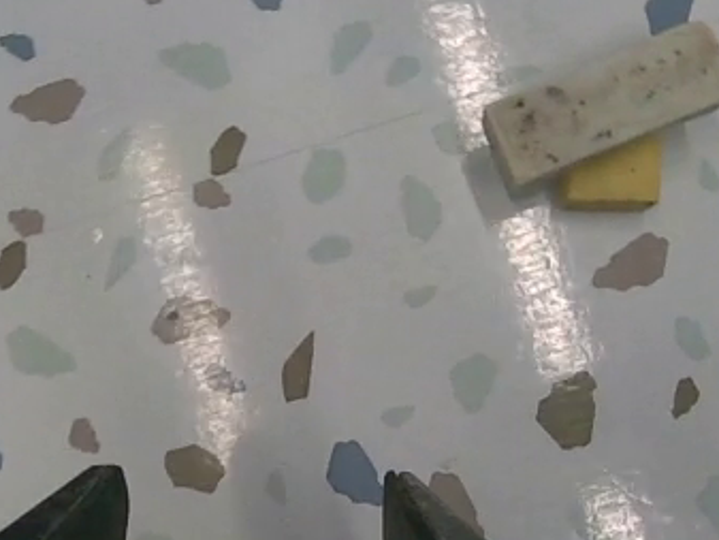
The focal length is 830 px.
Would you say point (583,346) lies more than 40 cm from where the camera is? Answer: no
Work out how far point (679,139) is from the camera's viewpoint. Tell me briefly. Answer: 22.2 cm from the camera.
Distance of point (397,201) from the lens? Tell me briefly. Answer: About 22.2 cm from the camera.
